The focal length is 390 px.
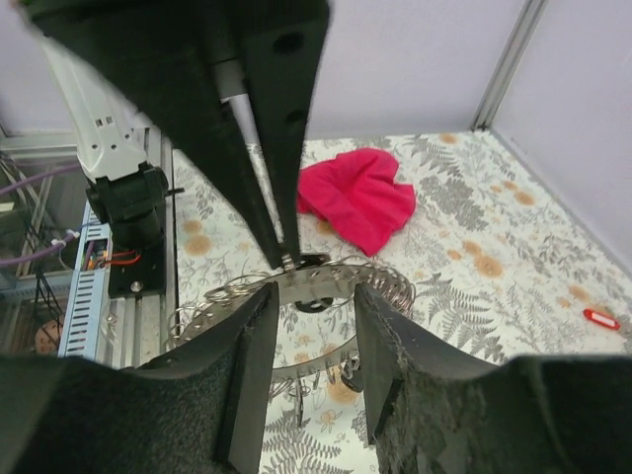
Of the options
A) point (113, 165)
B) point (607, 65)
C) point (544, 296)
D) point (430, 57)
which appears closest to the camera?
point (113, 165)

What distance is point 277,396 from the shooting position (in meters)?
0.440

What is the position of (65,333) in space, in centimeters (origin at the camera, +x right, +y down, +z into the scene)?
(-30.5, 11.0, 45.9)

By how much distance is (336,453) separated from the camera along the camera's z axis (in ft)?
1.330

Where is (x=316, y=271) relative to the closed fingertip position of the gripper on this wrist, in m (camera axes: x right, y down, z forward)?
(-0.001, -0.005, 0.030)

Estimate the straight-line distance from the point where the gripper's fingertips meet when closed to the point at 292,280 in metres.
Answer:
0.031

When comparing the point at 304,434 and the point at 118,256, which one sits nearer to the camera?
the point at 304,434

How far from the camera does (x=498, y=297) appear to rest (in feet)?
1.871

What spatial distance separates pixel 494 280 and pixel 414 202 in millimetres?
179

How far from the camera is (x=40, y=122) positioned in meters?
0.699

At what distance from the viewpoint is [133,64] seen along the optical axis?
0.269 feet

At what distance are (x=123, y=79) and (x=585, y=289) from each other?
0.701 m

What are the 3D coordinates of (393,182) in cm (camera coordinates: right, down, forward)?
(13.4, -10.7, 69.9)

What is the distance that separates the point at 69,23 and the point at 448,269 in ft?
1.918

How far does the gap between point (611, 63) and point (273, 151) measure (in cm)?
77.6

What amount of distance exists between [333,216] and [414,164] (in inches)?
10.74

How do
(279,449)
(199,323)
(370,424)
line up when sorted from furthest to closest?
1. (279,449)
2. (199,323)
3. (370,424)

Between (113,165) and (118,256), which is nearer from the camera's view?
(113,165)

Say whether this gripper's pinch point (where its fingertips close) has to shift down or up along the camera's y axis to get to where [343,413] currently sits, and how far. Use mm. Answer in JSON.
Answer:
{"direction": "down", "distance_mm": 175}

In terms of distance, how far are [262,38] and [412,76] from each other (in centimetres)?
82.4

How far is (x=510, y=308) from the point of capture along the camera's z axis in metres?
0.560

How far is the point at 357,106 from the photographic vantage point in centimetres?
84.1

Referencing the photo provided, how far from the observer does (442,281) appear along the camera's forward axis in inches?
22.80

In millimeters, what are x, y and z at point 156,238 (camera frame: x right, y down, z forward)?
(-231, -4, 547)

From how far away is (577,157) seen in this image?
73.1 cm

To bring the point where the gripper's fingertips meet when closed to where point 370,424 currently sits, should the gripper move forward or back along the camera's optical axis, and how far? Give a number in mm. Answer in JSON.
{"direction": "back", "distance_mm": 41}

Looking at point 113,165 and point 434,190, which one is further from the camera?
point 434,190
